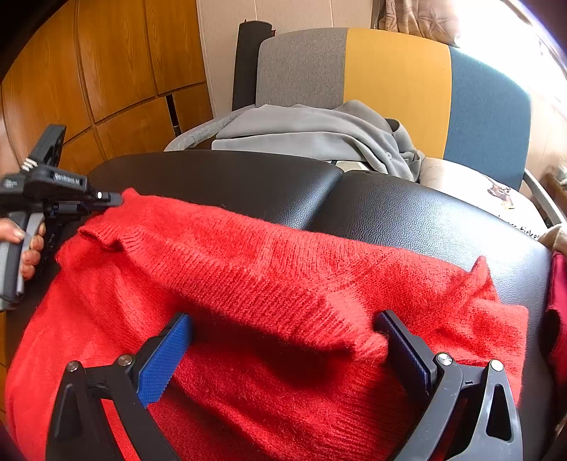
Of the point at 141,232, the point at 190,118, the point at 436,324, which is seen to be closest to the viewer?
the point at 436,324

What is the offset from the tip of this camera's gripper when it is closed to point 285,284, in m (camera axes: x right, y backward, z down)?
(0.000, 0.027, -0.019)

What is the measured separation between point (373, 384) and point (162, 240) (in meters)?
0.15

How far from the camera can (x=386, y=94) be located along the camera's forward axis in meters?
0.52

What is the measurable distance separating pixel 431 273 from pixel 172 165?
42.4 cm

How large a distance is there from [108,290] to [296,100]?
82.9 centimetres

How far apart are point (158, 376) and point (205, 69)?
144.8 cm

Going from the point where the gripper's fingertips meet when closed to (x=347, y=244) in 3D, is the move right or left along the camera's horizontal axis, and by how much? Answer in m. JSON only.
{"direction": "right", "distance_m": 0.040}

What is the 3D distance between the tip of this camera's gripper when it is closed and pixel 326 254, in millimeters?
41

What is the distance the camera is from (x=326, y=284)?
0.371 ft

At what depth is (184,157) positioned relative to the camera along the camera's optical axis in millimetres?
374

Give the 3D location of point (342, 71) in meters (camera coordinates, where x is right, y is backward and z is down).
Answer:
(0.205, -0.544, -0.595)

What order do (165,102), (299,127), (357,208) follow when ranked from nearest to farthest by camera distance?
(357,208)
(299,127)
(165,102)

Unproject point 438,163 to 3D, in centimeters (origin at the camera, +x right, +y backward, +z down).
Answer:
(45.2, -48.0, -24.2)

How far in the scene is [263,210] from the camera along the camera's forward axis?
225 millimetres

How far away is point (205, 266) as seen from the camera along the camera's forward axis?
114 millimetres

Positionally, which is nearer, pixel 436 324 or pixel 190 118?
pixel 436 324

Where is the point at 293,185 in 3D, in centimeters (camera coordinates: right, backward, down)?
(1.3, -25.5, -7.3)

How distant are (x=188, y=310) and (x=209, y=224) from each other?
0.208ft

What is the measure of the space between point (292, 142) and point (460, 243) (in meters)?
0.46

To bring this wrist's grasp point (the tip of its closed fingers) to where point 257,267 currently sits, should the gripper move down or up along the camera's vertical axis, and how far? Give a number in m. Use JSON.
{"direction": "up", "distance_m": 0.025}

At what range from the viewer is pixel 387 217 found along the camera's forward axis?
0.666 ft

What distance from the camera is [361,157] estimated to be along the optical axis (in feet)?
1.62

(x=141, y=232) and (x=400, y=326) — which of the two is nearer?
(x=400, y=326)

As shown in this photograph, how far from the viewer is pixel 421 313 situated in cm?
10.0

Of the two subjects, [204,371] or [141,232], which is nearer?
[204,371]

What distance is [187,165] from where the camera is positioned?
1.121 ft
